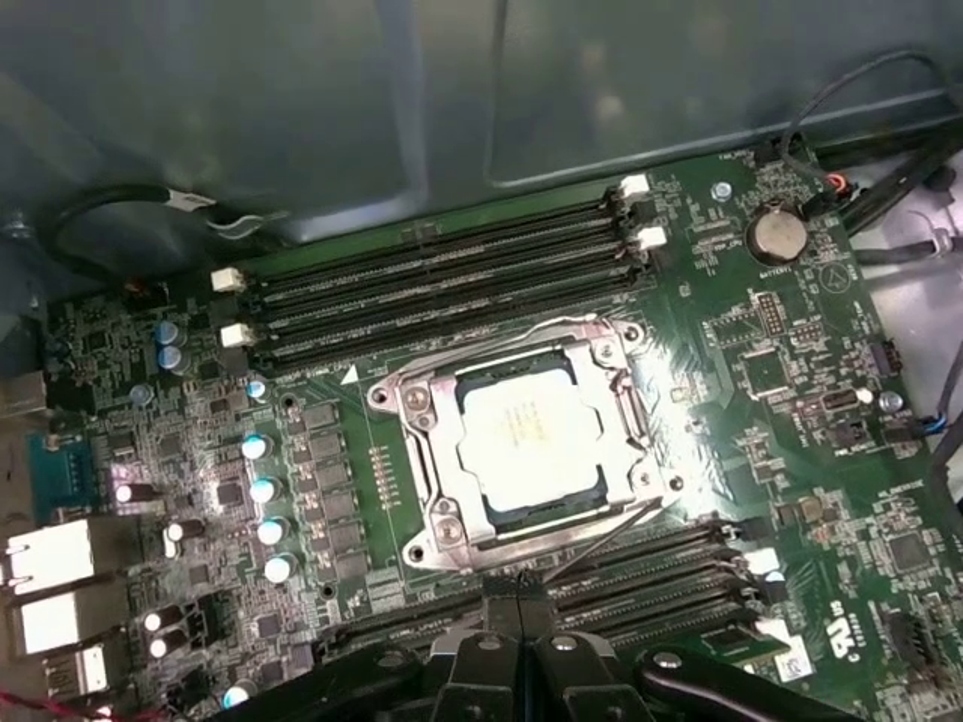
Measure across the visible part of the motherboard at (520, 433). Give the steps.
Real span ~ 30.6 cm
Edge pixels: (50, 432), (923, 435)
Span in the image = sqrt((923 - 50)**2 + (435 - 432)**2) = 873 px
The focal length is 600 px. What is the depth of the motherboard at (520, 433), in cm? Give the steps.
Depth = focal length * real span / span in the image = 600 * 30.6 / 873 = 21.0 cm
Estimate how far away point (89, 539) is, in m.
0.174
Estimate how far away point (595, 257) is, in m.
0.221
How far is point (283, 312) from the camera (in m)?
0.214
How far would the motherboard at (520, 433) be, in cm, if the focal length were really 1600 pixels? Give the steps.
Depth = focal length * real span / span in the image = 1600 * 30.6 / 873 = 56.1 cm
